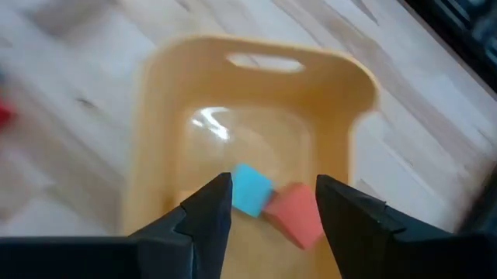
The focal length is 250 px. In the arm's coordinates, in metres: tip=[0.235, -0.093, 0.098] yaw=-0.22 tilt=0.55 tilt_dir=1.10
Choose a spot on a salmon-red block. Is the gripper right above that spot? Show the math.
Salmon-red block: at (297, 212)
Spot straight below the gripper: (252, 184)
Offset right in the image ≈ 0.026 m
Offset up in the image ≈ -0.018 m
Image right, in the arm's axes = (cos(yaw), sin(yaw)) = (cos(-0.22), sin(-0.22)) = (0.976, -0.218)
Image up, in the arm's axes = (-sin(yaw), cos(yaw)) = (0.218, 0.976)
Move = offset right × image right + offset up × image up = 0.026 × (0.976, -0.218) + (-0.018) × (0.218, 0.976) = (0.021, -0.023) m
Target = tip + move = (0.235, -0.093) + (0.021, -0.023) = (0.256, -0.116) m
Length of the move = √(0.021² + (-0.023)²) = 0.031 m
Lined up (within 0.02 m)? 0.031 ≥ 0.02, so no
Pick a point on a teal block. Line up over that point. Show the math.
Teal block: at (250, 188)
Spot straight below the gripper: (252, 184)
Offset right in the image ≈ -0.001 m
Offset up in the image ≈ -0.003 m
Image right, in the arm's axes = (cos(yaw), sin(yaw)) = (cos(-0.22), sin(-0.22)) = (0.976, -0.218)
Image up, in the arm's axes = (-sin(yaw), cos(yaw)) = (0.218, 0.976)
Move = offset right × image right + offset up × image up = -0.001 × (0.976, -0.218) + (-0.003) × (0.218, 0.976) = (-0.002, -0.003) m
Target = tip + move = (0.235, -0.093) + (-0.002, -0.003) = (0.233, -0.096) m
Length of the move = √((-0.002)² + (-0.003)²) = 0.004 m
Lined up to begin with (within 0.02 m)? 0.004 < 0.02, so yes
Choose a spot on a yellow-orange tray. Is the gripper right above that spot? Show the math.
Yellow-orange tray: at (264, 46)
Spot straight below the gripper: (252, 184)
Offset right in the image ≈ 0.000 m
Offset up in the image ≈ 0.079 m
Image right, in the arm's axes = (cos(yaw), sin(yaw)) = (cos(-0.22), sin(-0.22)) = (0.976, -0.218)
Image up, in the arm's axes = (-sin(yaw), cos(yaw)) = (0.218, 0.976)
Move = offset right × image right + offset up × image up = 0.000 × (0.976, -0.218) + 0.079 × (0.218, 0.976) = (0.017, 0.077) m
Target = tip + move = (0.235, -0.093) + (0.017, 0.077) = (0.252, -0.016) m
Length of the move = √(0.017² + 0.077²) = 0.079 m
Lined up (within 0.02 m)? 0.079 ≥ 0.02, so no
